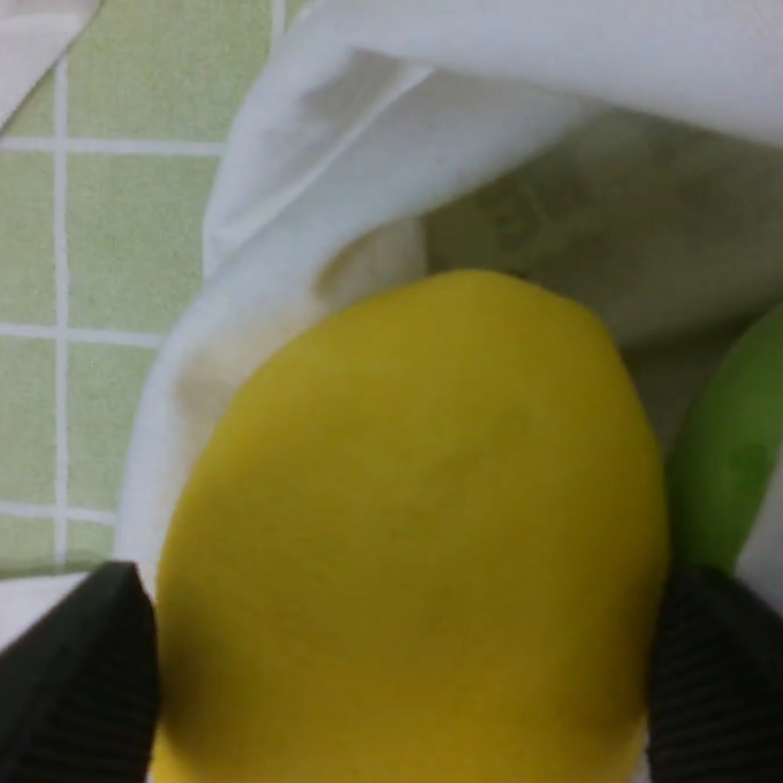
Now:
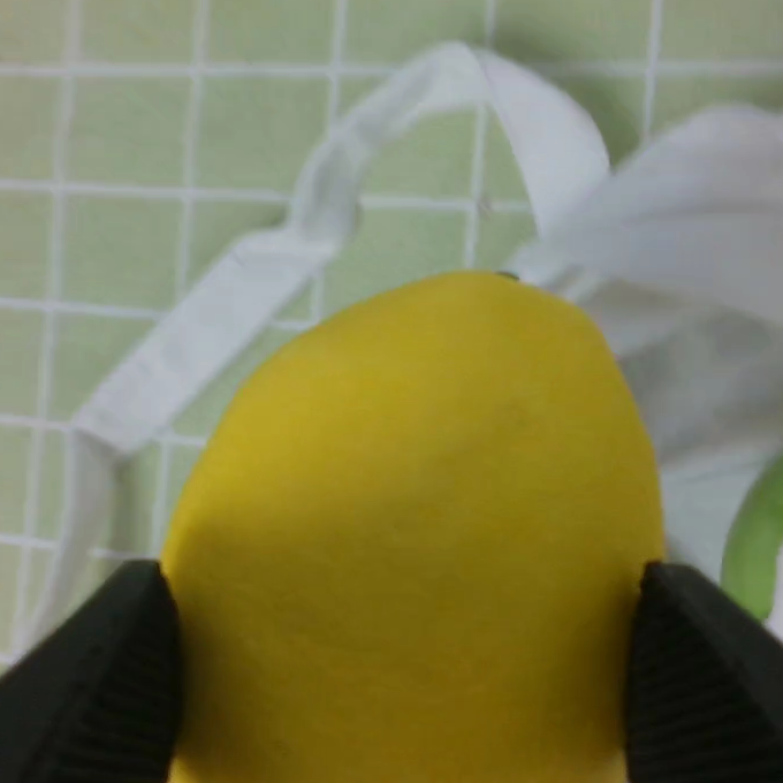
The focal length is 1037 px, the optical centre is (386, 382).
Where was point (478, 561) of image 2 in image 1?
moved
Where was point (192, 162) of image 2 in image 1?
out of view
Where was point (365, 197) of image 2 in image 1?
out of view
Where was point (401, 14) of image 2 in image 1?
out of view
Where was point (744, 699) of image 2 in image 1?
on the gripper
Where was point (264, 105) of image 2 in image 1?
out of view
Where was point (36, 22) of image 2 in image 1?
out of view
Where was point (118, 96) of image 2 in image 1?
out of view
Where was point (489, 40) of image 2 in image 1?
out of view
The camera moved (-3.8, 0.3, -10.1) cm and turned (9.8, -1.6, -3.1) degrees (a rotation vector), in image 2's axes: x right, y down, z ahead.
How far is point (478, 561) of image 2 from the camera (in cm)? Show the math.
In image 1: it moved, so can't triangulate
Depth: about 10.6 cm
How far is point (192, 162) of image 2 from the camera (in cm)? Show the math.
In image 1: out of view, so can't triangulate
Depth: about 34.6 cm
